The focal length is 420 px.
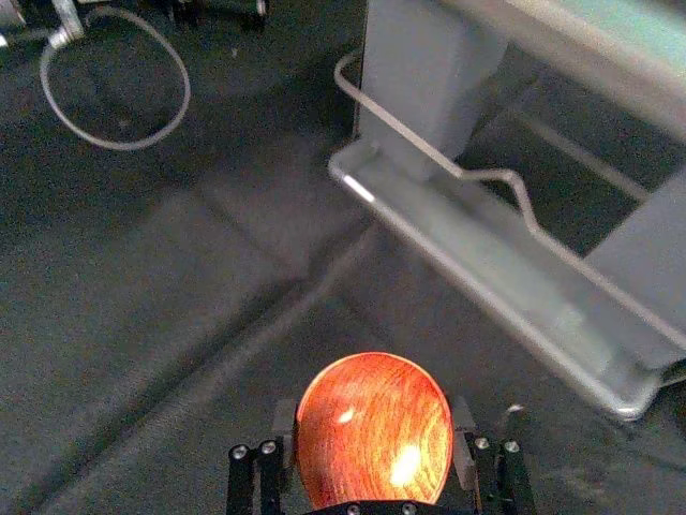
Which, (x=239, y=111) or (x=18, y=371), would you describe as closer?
(x=18, y=371)

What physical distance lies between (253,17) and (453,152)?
0.14 meters

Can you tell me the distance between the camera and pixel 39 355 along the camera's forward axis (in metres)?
0.24

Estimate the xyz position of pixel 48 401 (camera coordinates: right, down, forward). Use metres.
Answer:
(-0.158, 0.078, 0.226)

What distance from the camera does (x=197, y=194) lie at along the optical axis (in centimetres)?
29.3

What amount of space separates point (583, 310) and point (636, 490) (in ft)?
0.32

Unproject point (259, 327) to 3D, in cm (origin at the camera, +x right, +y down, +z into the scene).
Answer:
(-4.9, 4.1, 25.1)

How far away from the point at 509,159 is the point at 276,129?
184mm

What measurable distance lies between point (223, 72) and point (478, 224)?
24.4 cm

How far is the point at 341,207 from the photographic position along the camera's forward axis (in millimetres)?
295

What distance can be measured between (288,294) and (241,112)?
0.16 metres

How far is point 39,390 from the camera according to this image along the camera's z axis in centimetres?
22.8

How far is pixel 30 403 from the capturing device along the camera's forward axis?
0.23 metres

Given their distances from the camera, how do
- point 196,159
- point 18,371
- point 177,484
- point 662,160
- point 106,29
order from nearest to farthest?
point 177,484, point 18,371, point 196,159, point 662,160, point 106,29

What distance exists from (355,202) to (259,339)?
11.6 cm

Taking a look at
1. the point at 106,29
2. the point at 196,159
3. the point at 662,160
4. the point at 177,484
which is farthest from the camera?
the point at 106,29

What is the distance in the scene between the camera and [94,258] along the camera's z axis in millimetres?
268

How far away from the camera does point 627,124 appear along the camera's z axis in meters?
0.35

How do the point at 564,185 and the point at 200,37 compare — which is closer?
the point at 564,185

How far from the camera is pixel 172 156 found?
0.31m

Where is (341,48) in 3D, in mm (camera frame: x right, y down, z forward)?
(-1, -190, 380)

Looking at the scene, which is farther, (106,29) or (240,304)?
(106,29)

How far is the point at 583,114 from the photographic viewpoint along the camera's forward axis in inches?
13.95
